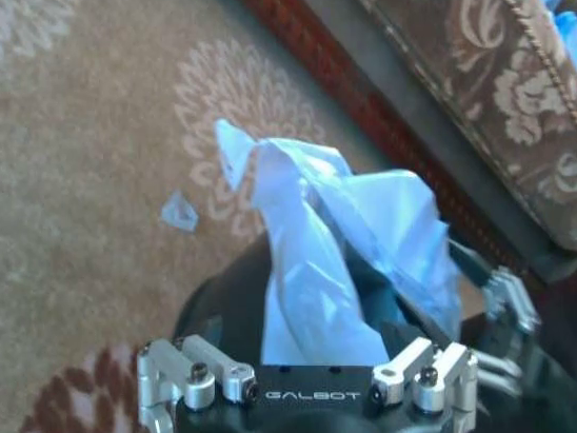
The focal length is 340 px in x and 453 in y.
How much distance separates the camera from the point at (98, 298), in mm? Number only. 411
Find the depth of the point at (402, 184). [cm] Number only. 34.1
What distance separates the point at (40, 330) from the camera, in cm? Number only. 35.9
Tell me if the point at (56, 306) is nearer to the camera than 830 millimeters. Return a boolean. True
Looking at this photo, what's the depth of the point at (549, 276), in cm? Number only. 117.5
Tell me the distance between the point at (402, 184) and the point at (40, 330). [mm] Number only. 394
